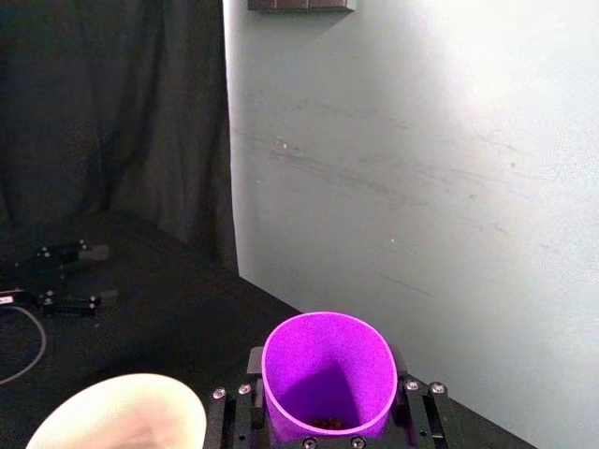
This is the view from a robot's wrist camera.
Q: Guess how far the spot at x=206, y=186 is from the lens.
A. 96.6 cm
B. 518.3 cm
C. 296.1 cm
D. 169.2 cm
A: A.
Q: Guess how far the spot at x=453, y=320 is from the lens.
A. 74.3 cm
B. 147.7 cm
A: A.
Q: Guess how far the spot at x=15, y=342 is from the lens.
A. 74.7 cm
B. 48.1 cm
A: B.
Q: Guess how far the spot at x=390, y=291 is from the lens.
A. 82.1 cm
B. 160.9 cm
A: A.
Q: Guess how far the spot at x=153, y=259 is from the lens.
A. 18.0 cm
B. 44.7 cm
C. 70.4 cm
D. 28.4 cm
A: C.
Q: Guess how far the spot at x=75, y=264 is from the lens.
A. 146.0 cm
B. 30.2 cm
C. 66.4 cm
A: C.
